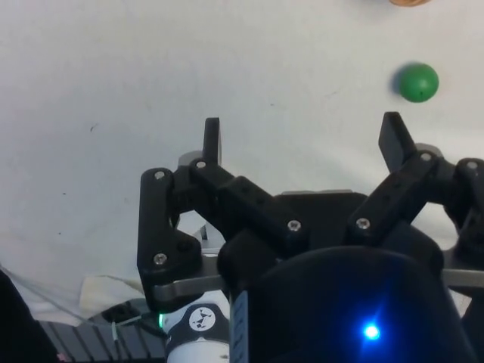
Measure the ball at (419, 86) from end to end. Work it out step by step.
Actual size ≈ 4.2 cm
Edges: (419, 63), (419, 102)
Size in pixels = 102 − 63 = 39 px
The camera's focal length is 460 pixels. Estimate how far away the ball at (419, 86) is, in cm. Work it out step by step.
Depth = focal length × actual size ÷ size in pixels = 460 × 4.2 ÷ 39 = 49.5 cm
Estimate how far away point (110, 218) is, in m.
0.70
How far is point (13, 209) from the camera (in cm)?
68.1
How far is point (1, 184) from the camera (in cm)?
64.9
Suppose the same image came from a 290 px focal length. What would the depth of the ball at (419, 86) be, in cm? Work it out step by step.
Depth = focal length × actual size ÷ size in pixels = 290 × 4.2 ÷ 39 = 31.2 cm
